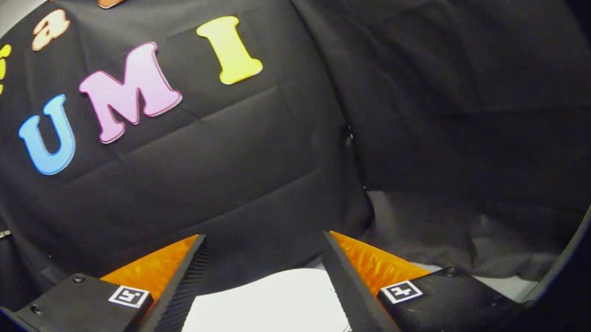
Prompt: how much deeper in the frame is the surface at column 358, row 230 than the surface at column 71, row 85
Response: About 19.0 inches.

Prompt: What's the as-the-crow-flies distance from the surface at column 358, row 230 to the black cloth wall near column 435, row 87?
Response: About 29.5 inches.

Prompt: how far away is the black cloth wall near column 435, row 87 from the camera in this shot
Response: About 22.5 inches.

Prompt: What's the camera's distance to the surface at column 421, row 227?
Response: About 32.3 inches.

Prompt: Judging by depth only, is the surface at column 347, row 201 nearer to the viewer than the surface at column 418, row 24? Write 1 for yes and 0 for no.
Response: 0

